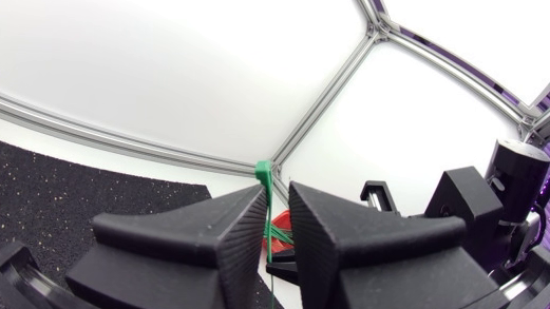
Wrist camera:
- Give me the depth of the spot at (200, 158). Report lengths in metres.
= 0.711
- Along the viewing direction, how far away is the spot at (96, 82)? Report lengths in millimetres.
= 409
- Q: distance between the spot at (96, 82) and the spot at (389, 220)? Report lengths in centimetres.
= 58.2
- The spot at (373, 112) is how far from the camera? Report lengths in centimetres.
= 79.2
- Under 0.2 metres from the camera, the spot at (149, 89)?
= no
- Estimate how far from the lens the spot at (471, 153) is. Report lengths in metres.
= 0.569
